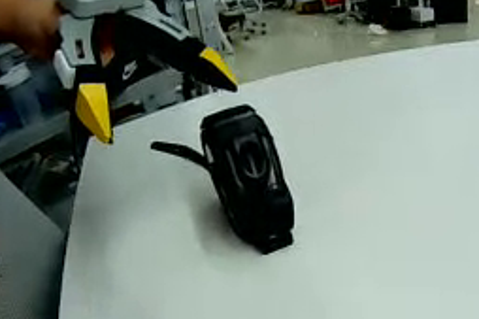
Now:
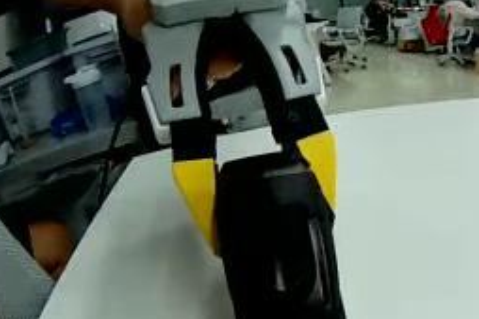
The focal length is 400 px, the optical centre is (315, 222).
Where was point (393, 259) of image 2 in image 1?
[313, 172]
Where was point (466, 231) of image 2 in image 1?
[361, 150]
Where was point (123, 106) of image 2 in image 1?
[53, 98]
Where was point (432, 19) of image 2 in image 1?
out of view
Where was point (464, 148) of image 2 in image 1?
[358, 96]
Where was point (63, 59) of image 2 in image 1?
out of view
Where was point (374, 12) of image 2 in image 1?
out of view
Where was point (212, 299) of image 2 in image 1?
[198, 213]
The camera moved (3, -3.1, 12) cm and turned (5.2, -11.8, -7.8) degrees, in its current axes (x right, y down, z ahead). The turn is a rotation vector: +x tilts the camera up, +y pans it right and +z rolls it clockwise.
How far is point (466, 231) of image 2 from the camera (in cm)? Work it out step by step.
Same point in image 1: (361, 150)
Lens distortion: too large to triangulate
Depth by eye ≈ 25.4 cm
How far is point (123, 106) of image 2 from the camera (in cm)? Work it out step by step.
Same point in image 1: (53, 98)
Lens distortion: too large to triangulate
Depth by eye ≈ 100.4 cm
